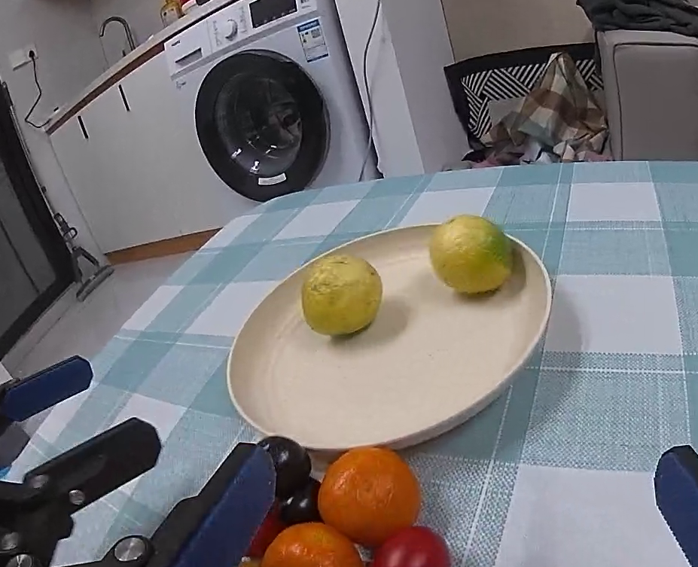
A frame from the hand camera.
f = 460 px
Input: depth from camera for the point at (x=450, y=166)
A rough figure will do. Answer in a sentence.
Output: Its depth is about 1431 mm.
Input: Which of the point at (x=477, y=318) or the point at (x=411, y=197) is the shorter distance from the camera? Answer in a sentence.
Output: It looks like the point at (x=477, y=318) is nearer.
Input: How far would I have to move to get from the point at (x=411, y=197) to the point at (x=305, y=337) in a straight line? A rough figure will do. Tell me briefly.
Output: Around 217 mm, point to point.
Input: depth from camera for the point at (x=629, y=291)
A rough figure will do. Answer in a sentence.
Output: Its depth is about 241 mm.
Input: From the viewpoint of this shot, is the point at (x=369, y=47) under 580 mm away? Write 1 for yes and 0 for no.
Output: 0
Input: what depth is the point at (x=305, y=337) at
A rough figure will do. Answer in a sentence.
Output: It's about 313 mm away.
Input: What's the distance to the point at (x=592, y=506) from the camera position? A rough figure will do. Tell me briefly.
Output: Depth: 149 mm.
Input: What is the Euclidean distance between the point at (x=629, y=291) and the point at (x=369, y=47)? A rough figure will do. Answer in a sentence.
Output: It's about 1060 mm.
